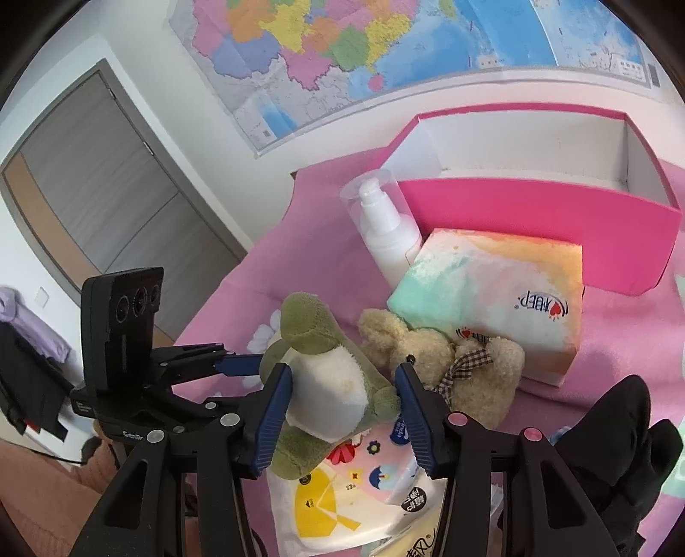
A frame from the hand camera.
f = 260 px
I want the one farther from the camera, the beige plush bear at (x=432, y=359) or the surface at (x=408, y=125).
=> the surface at (x=408, y=125)
Tell me the distance between the pastel tissue pack at (x=492, y=291) and the printed wipes packet at (x=325, y=505).
=> 17.0 centimetres
Where along the depth axis is the printed wipes packet at (x=325, y=505), counting from the camera?
=> 13.5 centimetres
Tell me the distance from the viewpoint to the surface at (x=377, y=136).
=> 39.6 centimetres
Depth estimate for the pastel tissue pack at (x=492, y=291), please.
=> 13.4 centimetres
What's the distance from my viewpoint to the surface at (x=316, y=528)?
=> 12.5 centimetres
Between the surface at (x=175, y=269) and the surface at (x=395, y=431), which is further from where the shot was taken?
=> the surface at (x=175, y=269)
